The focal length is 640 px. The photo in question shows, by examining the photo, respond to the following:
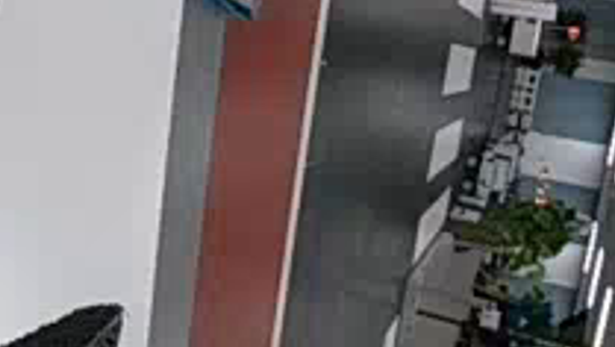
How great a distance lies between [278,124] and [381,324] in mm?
3536

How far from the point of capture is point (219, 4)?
2110 millimetres

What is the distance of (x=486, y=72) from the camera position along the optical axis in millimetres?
9544

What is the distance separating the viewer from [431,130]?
6.295 meters

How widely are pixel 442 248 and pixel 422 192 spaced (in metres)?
1.911

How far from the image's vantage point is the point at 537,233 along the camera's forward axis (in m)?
8.977

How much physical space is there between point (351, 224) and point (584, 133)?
40.138 feet

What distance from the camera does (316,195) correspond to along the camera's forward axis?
11.689 ft

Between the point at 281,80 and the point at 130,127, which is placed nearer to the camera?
the point at 130,127

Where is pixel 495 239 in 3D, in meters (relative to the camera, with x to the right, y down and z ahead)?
(2.640, 0.926, 8.750)

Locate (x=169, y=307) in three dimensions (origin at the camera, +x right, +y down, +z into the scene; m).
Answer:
(-0.465, 0.456, 2.282)

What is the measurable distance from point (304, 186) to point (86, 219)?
2.885 m

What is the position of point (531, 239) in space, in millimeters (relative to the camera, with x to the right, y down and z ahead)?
(3217, 954, 8927)

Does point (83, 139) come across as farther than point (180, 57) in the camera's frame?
No

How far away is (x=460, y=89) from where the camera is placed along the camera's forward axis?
747.5 centimetres

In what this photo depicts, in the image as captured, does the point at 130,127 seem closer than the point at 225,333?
Yes

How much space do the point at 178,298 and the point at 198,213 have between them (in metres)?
0.308

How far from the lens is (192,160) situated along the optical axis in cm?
226.5

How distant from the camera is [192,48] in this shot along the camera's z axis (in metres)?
2.075

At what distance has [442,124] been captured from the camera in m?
6.844

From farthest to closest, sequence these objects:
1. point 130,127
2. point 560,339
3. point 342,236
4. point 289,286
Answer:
point 560,339 > point 342,236 > point 289,286 > point 130,127

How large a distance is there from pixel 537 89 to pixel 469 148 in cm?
666.8

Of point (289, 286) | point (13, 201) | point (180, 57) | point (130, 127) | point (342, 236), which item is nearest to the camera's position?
point (13, 201)
